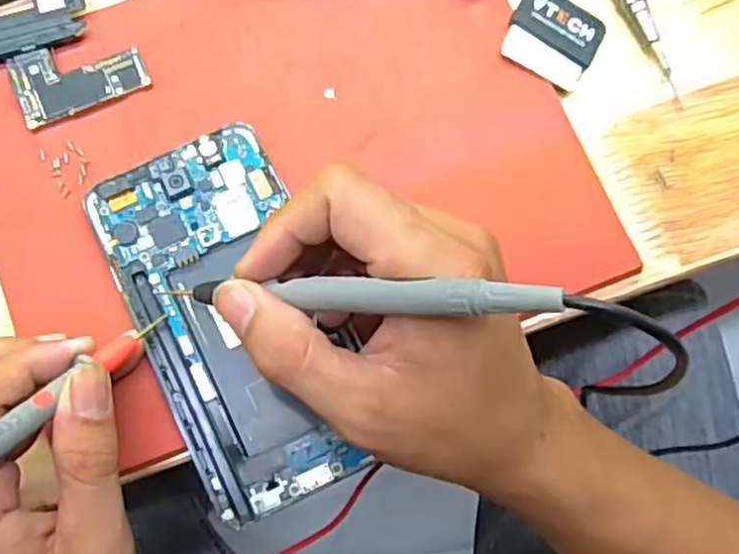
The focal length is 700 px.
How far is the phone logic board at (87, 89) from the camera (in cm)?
30.3
